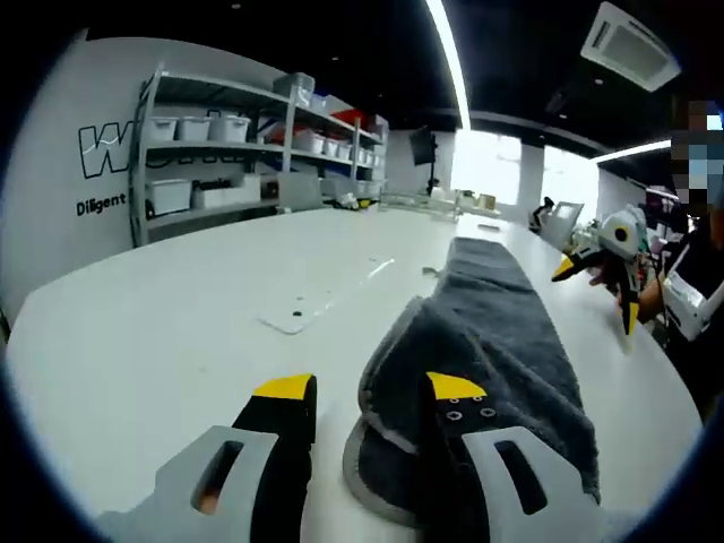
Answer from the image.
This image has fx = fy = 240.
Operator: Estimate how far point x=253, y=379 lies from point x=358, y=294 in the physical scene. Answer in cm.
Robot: Close to 17.8 cm.
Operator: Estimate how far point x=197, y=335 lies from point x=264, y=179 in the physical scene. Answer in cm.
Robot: Close to 277.5 cm.
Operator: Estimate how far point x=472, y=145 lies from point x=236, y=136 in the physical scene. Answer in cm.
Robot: Close to 552.6 cm.
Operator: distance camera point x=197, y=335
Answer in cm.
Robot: I'd say 18.6 cm.
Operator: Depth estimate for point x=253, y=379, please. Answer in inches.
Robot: Looks like 6.0 in.
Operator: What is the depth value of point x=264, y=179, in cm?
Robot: It's 249.7 cm away.
